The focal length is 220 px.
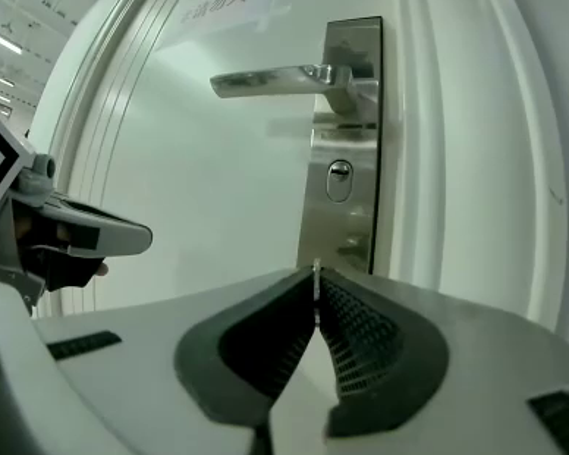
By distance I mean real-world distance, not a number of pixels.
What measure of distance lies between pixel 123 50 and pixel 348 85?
72.2 cm

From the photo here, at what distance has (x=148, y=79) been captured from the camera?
14.14 inches

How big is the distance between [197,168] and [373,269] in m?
0.241

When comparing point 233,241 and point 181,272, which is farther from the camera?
point 181,272

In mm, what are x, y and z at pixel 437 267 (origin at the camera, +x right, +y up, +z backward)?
(110, -35, -144)

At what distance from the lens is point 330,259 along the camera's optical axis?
0.204 metres

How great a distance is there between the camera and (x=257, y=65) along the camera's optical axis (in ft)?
0.803

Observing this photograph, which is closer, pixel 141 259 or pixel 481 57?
pixel 481 57

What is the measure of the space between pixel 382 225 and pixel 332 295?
0.106 metres

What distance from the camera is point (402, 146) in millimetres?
170

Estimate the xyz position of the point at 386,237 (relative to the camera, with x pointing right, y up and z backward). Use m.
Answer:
(0.087, -0.011, -0.182)

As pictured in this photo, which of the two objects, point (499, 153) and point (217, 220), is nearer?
point (499, 153)

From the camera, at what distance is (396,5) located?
0.524ft

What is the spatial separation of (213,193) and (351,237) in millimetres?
171

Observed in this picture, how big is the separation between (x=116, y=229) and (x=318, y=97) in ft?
0.760

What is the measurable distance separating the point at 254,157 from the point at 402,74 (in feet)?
0.609

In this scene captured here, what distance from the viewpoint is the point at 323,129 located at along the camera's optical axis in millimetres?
202

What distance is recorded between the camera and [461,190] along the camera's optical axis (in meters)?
0.130

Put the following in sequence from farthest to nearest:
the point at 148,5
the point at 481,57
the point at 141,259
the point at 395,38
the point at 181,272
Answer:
1. the point at 148,5
2. the point at 141,259
3. the point at 181,272
4. the point at 395,38
5. the point at 481,57

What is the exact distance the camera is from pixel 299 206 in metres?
0.221

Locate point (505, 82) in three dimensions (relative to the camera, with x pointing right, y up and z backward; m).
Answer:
(0.169, 0.100, -0.095)

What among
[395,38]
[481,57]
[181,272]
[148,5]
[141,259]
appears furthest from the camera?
[148,5]

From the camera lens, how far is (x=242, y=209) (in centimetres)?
25.0
